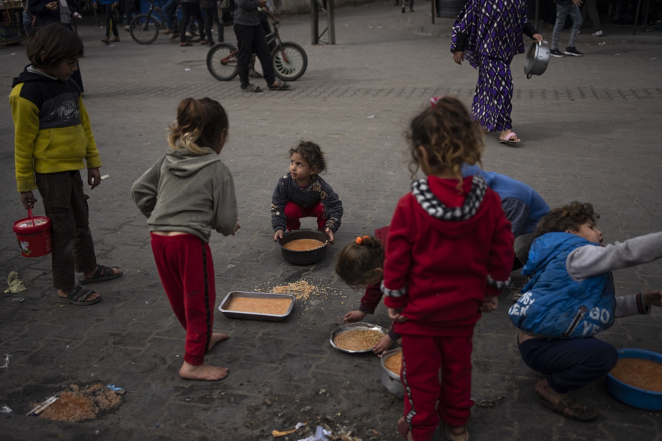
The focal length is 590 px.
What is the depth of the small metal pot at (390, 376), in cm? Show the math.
Opposite edges: (396, 347), (399, 398)
Actual span ~ 26.6 cm
Apparent span = sqrt((399 - 396)**2 + (398 - 347)**2) = 51 px
Distance from the camera = focal length * actual span / apparent span = 590 * 26.6 / 51 = 307.7 cm
